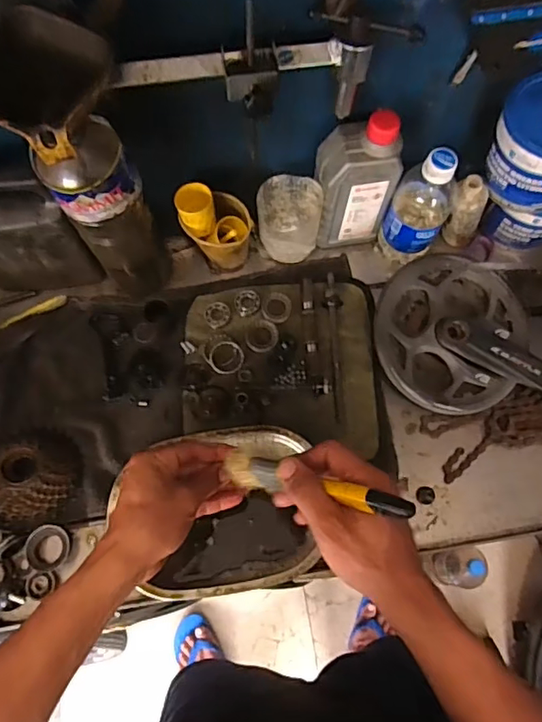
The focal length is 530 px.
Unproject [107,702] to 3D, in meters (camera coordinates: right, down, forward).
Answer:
(-0.384, 0.806, 1.258)

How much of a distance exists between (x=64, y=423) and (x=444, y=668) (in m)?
0.443

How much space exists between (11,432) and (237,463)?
28.6 centimetres

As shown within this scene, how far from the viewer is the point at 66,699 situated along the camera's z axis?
123.8 cm

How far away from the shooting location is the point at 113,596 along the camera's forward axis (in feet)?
1.306

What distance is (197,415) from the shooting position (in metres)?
0.594

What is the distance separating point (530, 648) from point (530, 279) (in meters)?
0.980

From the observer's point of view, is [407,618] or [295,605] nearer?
[407,618]

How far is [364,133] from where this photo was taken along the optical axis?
0.532m

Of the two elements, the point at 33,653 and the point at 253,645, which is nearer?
the point at 33,653

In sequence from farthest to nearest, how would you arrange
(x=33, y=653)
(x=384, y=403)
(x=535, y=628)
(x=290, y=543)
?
1. (x=535, y=628)
2. (x=384, y=403)
3. (x=290, y=543)
4. (x=33, y=653)

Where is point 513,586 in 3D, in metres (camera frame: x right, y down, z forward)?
(0.593, 0.551, 1.303)

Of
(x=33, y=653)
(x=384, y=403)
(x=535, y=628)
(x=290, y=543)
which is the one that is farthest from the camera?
(x=535, y=628)

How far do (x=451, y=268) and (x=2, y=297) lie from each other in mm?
541

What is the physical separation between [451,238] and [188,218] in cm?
33.1

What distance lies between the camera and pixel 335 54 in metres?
0.449

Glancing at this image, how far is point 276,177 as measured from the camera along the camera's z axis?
58.9cm

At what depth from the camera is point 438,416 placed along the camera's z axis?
1.959 ft

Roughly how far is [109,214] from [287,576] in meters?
0.374

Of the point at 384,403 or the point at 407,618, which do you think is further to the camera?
the point at 384,403

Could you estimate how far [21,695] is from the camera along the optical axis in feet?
1.134

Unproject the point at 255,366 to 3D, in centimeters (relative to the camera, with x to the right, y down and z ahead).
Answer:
(-1.8, 0.6, 61.3)

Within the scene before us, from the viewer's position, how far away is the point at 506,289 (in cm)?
60.4
